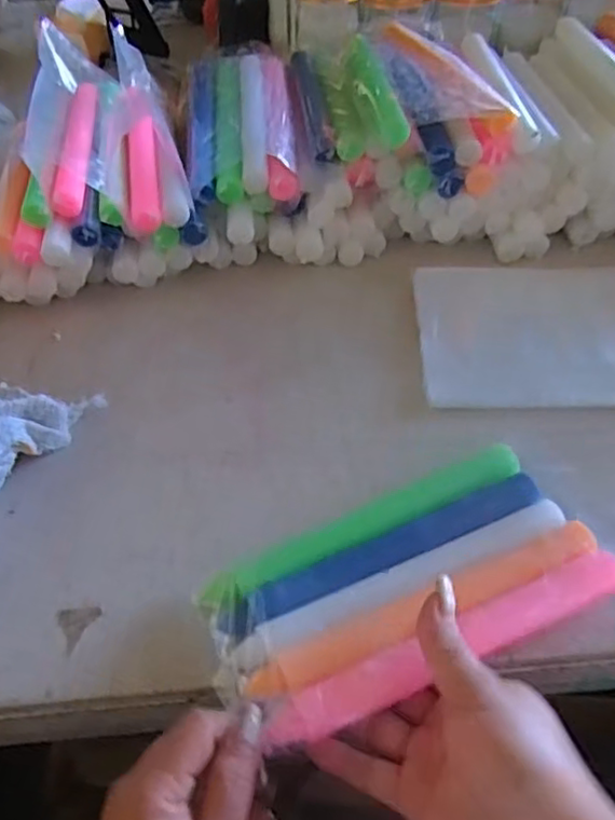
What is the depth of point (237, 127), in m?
0.613
